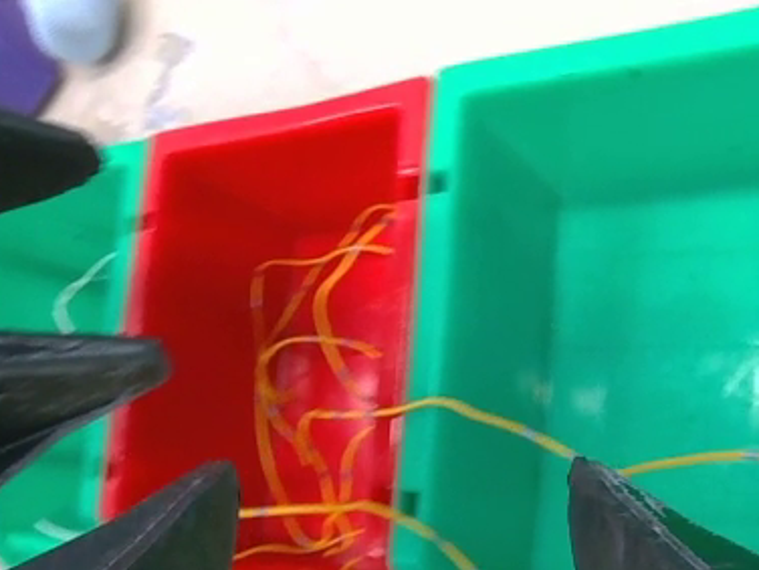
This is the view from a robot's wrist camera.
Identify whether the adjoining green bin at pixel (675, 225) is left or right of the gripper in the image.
Right.
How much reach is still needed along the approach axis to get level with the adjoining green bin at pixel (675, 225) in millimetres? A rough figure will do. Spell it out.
One hundred twenty-five millimetres.
